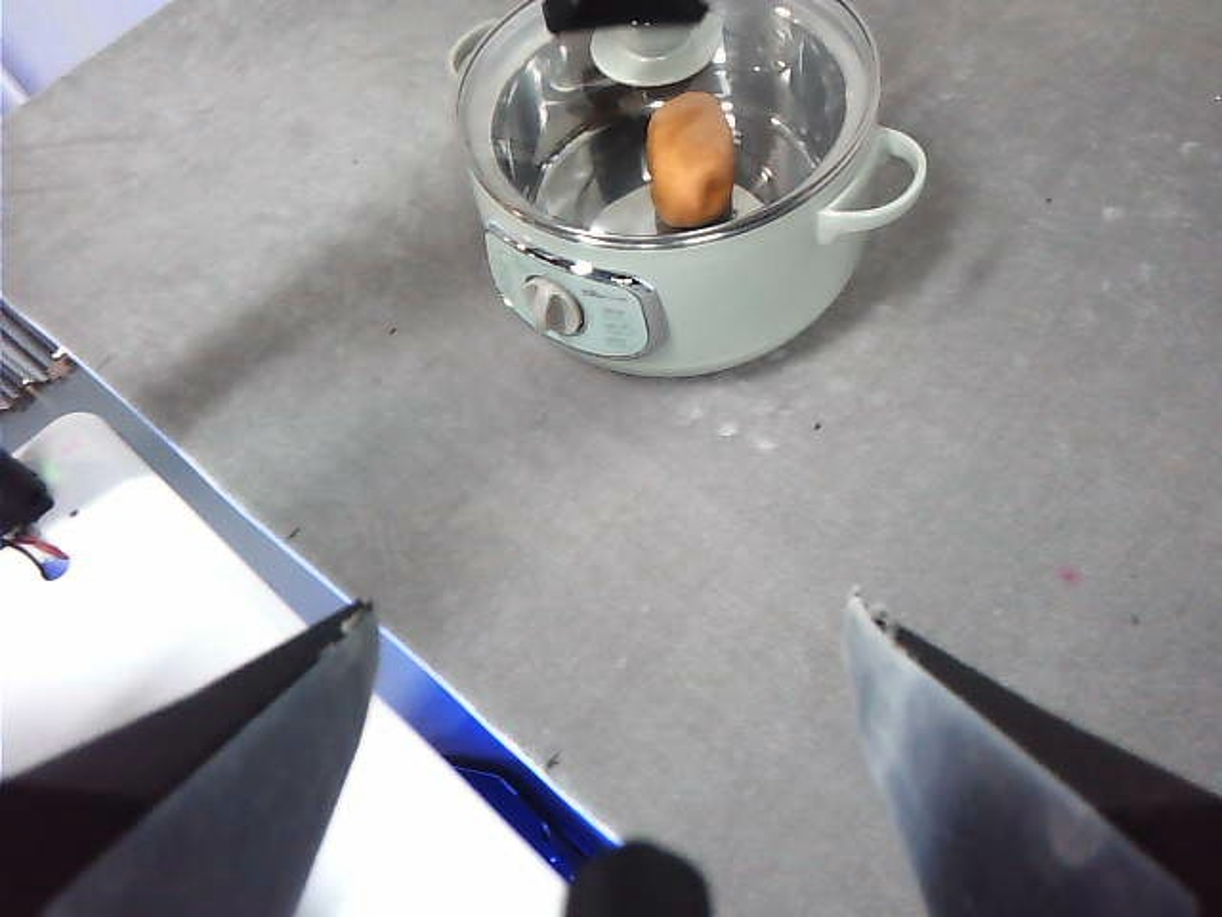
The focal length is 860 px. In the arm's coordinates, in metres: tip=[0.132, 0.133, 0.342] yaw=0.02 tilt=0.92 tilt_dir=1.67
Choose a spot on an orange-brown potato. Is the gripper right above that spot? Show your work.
Orange-brown potato: at (692, 161)
Where the gripper would land: (686, 867)
Error right in the picture: about 0.015 m
Error up in the picture: about 0.362 m
Picture right, in the arm's axes = (cos(yaw), sin(yaw)) = (cos(0.02), sin(0.02)) = (1.000, 0.020)
Picture up, in the arm's axes = (-sin(yaw), cos(yaw)) = (-0.020, 1.000)
Move = error right * picture right + error up * picture up = 0.015 * (1.000, 0.020) + 0.362 * (-0.020, 1.000) = (0.008, 0.362) m
Goal = tip + move = (0.132, 0.133) + (0.008, 0.362) = (0.140, 0.495) m
Length of the move = sqrt(0.008^2 + 0.362^2) = 0.362 m
Lined up (within 0.02 m)? 0.362 >= 0.02, so no
